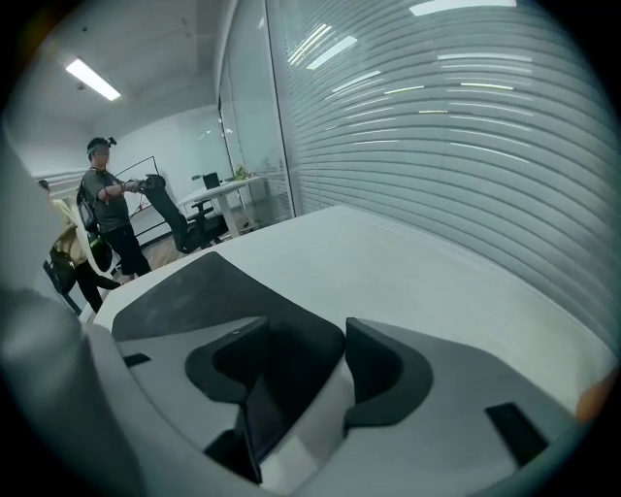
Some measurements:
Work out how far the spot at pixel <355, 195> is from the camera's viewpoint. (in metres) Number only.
0.38
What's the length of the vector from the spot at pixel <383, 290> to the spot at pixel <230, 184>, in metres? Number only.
1.10
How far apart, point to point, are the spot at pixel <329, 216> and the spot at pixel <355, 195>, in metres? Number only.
0.11
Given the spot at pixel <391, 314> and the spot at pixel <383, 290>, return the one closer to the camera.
spot at pixel <391, 314>
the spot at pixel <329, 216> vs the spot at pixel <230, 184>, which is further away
spot at pixel <230, 184>
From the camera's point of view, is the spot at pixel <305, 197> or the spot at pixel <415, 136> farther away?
spot at pixel <305, 197>
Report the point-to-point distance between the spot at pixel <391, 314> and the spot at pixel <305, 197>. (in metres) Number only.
0.57
